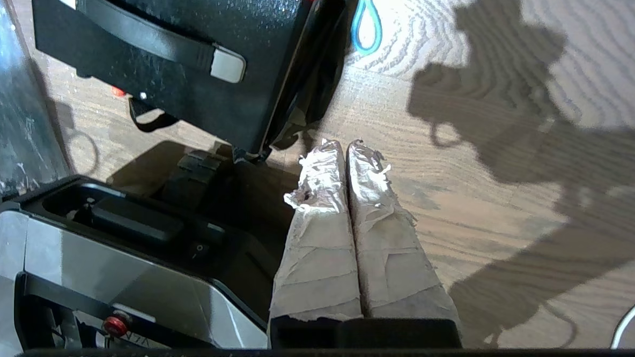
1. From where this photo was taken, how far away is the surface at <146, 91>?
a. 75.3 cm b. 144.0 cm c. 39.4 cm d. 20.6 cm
c. 39.4 cm
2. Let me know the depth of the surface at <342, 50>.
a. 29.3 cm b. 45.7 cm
b. 45.7 cm
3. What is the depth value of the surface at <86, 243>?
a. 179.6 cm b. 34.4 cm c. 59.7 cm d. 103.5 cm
b. 34.4 cm
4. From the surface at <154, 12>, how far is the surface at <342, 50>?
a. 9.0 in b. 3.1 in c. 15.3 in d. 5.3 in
a. 9.0 in
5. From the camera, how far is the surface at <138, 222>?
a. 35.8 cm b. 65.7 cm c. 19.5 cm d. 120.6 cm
a. 35.8 cm
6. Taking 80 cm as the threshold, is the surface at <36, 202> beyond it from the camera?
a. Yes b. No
b. No
